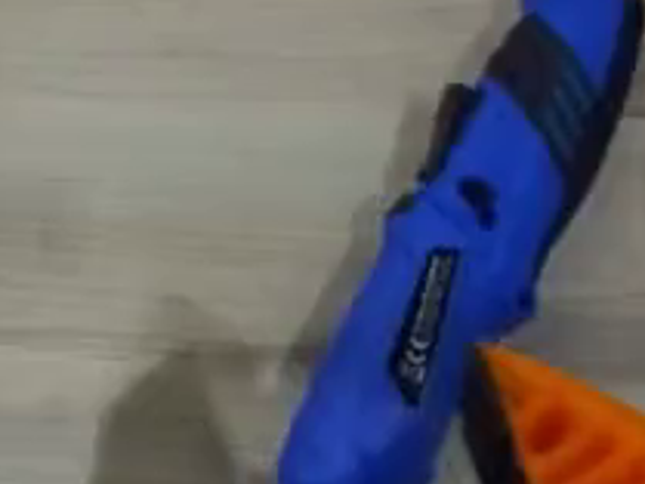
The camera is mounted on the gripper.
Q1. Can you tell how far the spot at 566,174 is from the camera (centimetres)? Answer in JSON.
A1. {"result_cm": 37}

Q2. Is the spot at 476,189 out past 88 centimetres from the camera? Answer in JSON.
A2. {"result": false}

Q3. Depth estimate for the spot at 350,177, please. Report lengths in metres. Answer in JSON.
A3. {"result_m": 0.40}

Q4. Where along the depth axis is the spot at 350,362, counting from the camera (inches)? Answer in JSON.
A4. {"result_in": 14}

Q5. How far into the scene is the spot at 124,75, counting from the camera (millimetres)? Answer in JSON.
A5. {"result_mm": 404}

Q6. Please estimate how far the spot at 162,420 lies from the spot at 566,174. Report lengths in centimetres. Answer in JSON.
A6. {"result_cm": 16}

